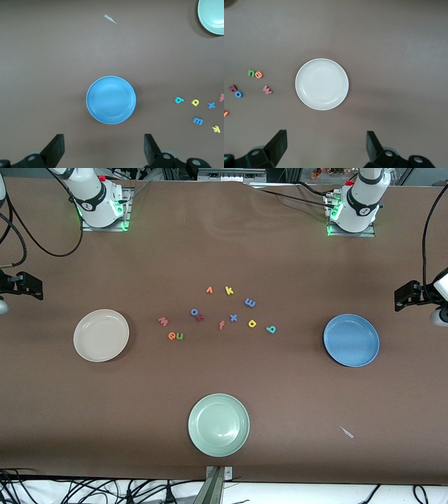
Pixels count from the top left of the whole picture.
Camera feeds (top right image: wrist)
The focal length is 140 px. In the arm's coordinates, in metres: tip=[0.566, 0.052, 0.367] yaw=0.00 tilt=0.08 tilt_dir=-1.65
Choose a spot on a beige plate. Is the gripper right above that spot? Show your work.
Beige plate: pixel (322, 84)
Going straight down, the gripper lands at: (333, 81)
Gap right in the picture ≈ -0.044 m
Gap up in the picture ≈ -0.011 m
Picture right, in the arm's axes = (cos(yaw), sin(yaw)) = (cos(0.00), sin(0.00)) = (1.000, 0.000)
Picture up, in the arm's axes = (-sin(yaw), cos(yaw)) = (0.000, 1.000)
Move = gap right × picture right + gap up × picture up = -0.044 × (1.000, 0.000) + (-0.011) × (0.000, 1.000) = (-0.044, -0.011) m
New position = tip + move = (0.566, 0.052) + (-0.044, -0.011) = (0.522, 0.041) m
Distance to move = √((-0.044)² + (-0.011)²) = 0.045 m
Lined up (within 0.02 m)? 0.045 ≥ 0.02, so no
